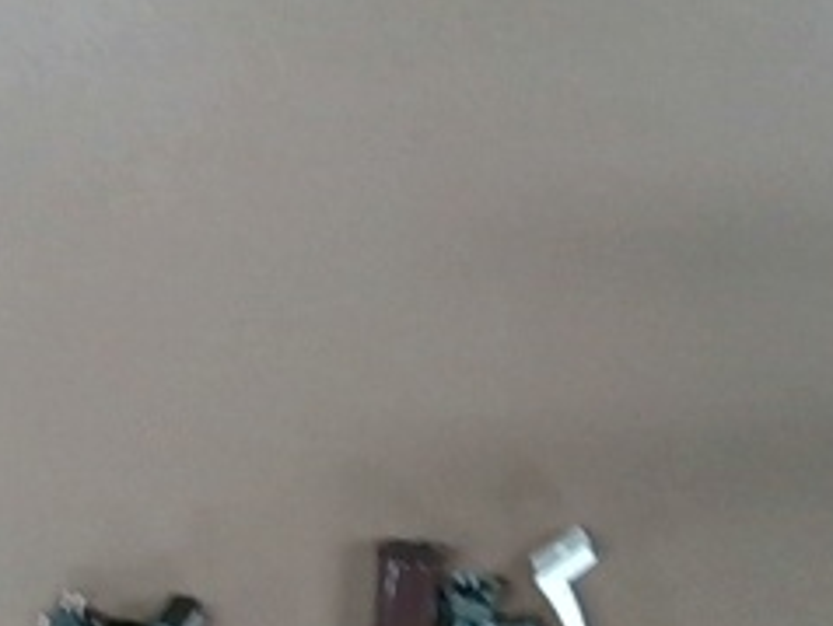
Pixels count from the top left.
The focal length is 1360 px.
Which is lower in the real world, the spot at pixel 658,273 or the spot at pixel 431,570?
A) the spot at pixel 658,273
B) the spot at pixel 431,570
A

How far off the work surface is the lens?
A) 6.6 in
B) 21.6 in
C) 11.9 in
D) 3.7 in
B

